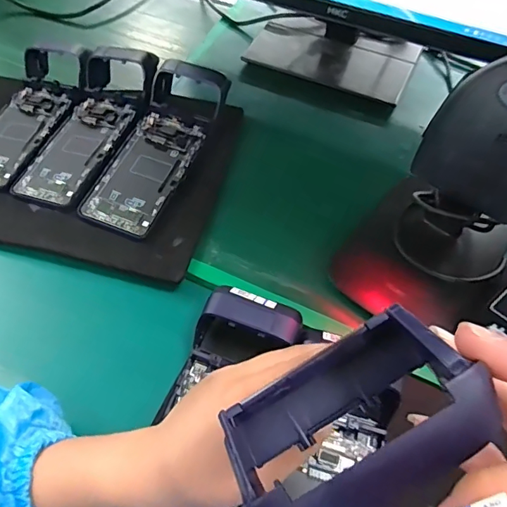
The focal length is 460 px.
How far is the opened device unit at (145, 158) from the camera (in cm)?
48.9
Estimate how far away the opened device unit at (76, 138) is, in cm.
51.1
